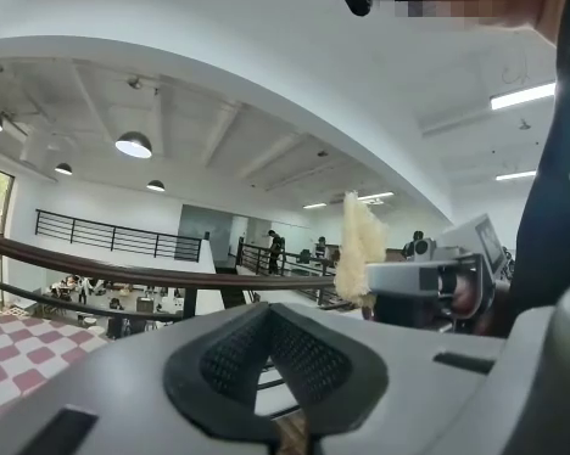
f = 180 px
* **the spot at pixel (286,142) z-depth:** 349 centimeters.
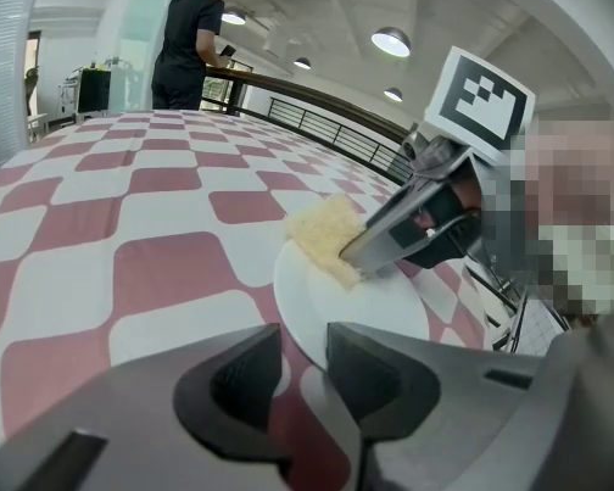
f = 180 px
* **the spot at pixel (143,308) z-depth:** 8 centimeters.
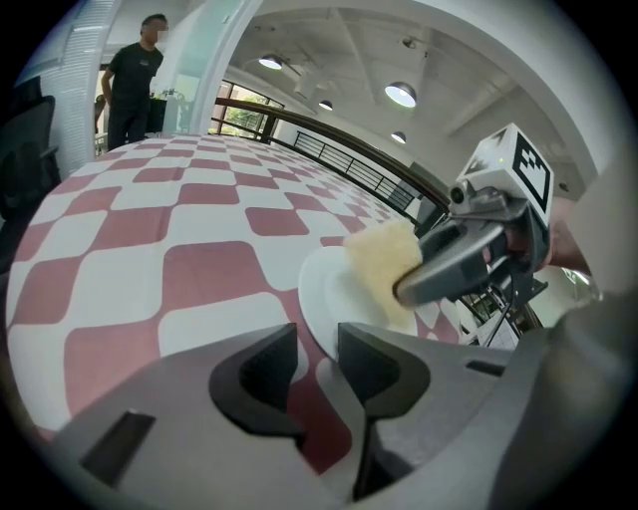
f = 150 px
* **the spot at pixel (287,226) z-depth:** 20 centimeters.
